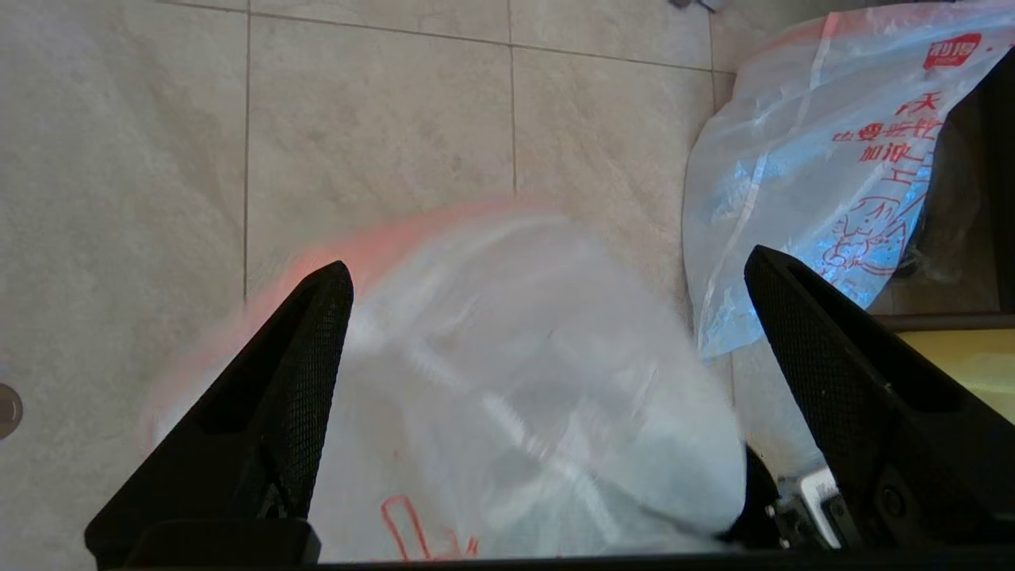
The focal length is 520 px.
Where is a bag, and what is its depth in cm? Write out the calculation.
Location: (809, 167)
Edges: (723, 108), (920, 211)
Size in the image = √((920 − 723)² + (211 − 108)²) = 222 px
True size ≈ 26.0 cm
Depth = focal length × true size ÷ size in the image = 520 × 26.0 ÷ 222 = 60.9 cm
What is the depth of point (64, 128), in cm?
52.4
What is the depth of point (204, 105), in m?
0.563
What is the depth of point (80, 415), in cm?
50.9
